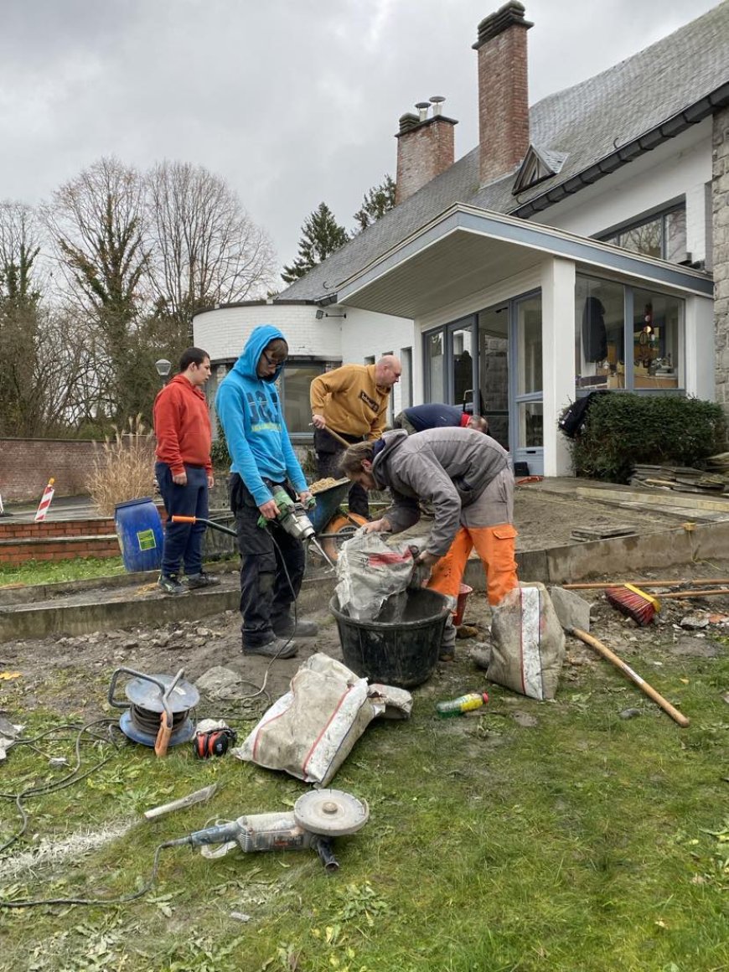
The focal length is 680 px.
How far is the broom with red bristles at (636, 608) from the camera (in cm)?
435.2
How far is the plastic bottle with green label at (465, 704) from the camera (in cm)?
310.2
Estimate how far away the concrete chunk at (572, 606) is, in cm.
409.8
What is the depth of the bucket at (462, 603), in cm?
413.7
